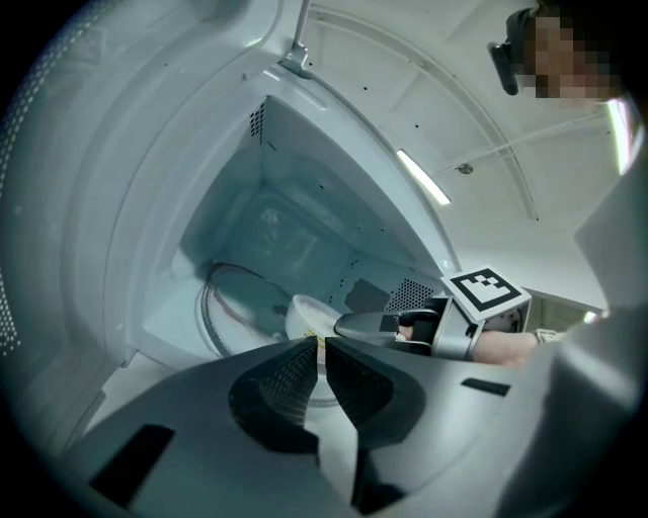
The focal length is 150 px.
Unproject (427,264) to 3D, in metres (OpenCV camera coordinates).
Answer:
(0.135, 0.006, 0.173)

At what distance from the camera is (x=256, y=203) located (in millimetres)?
300

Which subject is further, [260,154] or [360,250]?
[360,250]

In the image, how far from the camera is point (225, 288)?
0.611 feet

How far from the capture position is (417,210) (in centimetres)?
12.1

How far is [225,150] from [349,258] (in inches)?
14.20

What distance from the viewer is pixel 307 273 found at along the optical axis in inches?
14.91

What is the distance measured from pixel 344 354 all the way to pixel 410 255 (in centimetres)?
17.1

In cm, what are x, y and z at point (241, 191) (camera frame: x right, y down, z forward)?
(-13.8, -11.7, 22.9)

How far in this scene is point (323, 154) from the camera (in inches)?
3.91

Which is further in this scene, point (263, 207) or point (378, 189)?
point (263, 207)

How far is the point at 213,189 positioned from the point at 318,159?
101mm

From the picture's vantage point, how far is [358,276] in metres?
0.350

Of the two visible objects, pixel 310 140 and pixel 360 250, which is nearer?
pixel 310 140

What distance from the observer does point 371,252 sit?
33.2 centimetres

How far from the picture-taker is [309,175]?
0.187 metres

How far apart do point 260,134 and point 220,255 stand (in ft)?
0.754
